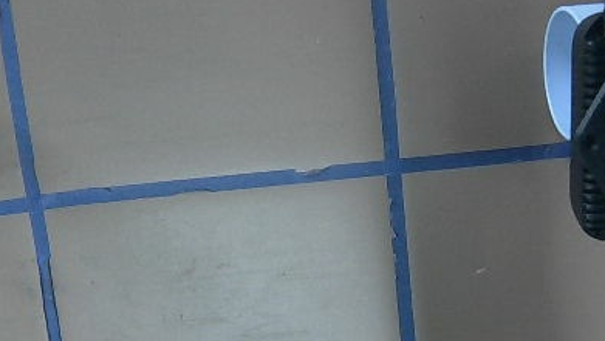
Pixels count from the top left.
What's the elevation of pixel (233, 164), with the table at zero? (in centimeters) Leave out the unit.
0.0
